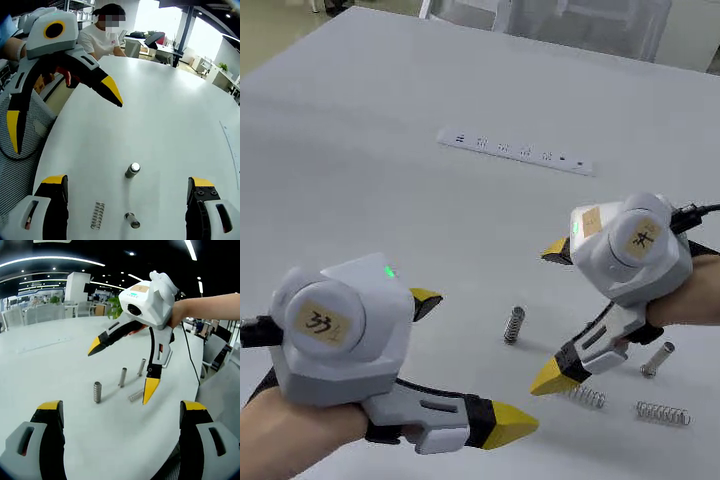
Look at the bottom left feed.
Quick one: the spot at x=133, y=315 or the spot at x=54, y=311, which is farther out from the camera? Return JSON.
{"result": "spot at x=54, y=311"}
Report the depth value at the spot at x=39, y=300. (Unit: metres) No need to be exact. Return JSON.
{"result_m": 3.70}
How far does the camera sit from the spot at x=41, y=287 (metres)? No need to be exact. Return JSON.
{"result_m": 3.51}
Give me the range from the camera to the spot at x=62, y=356. (Unit: metres) No need to be exact. Return JSON.
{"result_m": 0.35}
